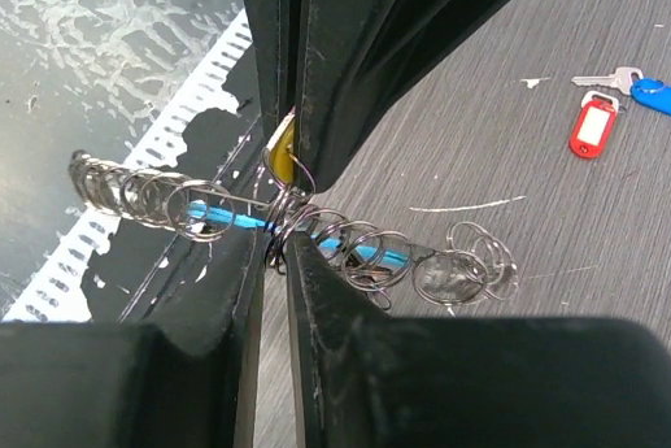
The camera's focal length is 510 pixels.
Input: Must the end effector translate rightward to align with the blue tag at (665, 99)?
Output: yes
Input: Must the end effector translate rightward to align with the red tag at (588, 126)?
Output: yes
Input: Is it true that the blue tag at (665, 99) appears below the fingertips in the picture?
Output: no
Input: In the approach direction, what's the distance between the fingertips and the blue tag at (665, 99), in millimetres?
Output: 202 mm
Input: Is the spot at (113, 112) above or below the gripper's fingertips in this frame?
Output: above
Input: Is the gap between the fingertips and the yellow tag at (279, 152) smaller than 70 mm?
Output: yes
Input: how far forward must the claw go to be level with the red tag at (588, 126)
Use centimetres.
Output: 18.1 cm
